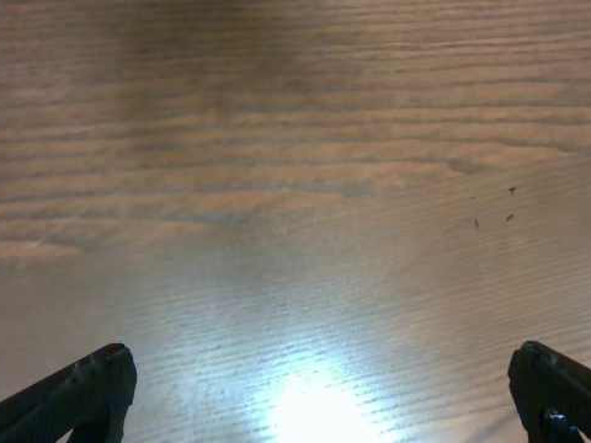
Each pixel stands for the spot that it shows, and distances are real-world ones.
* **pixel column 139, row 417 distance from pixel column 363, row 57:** 0.27 m
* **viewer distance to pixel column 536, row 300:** 0.29 m
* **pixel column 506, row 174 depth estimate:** 0.28 m
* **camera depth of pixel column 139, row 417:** 0.25 m
